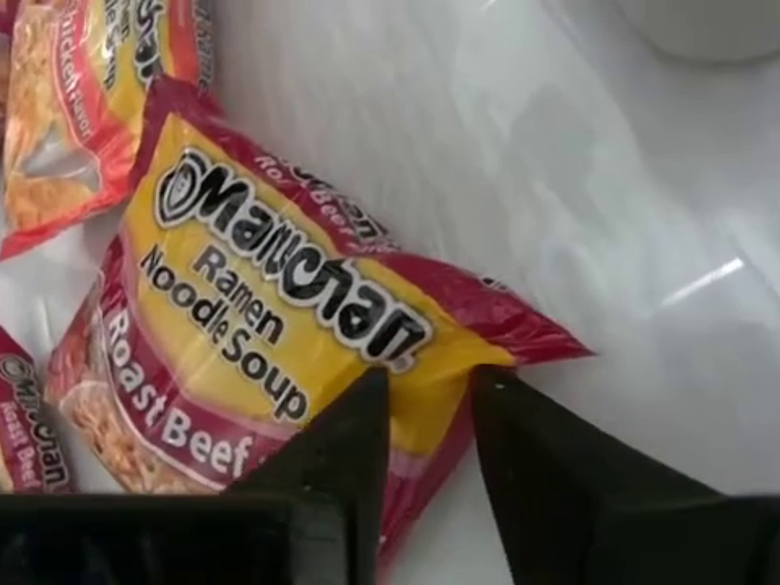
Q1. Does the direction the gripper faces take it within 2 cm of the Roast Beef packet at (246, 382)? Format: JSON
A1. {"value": false}

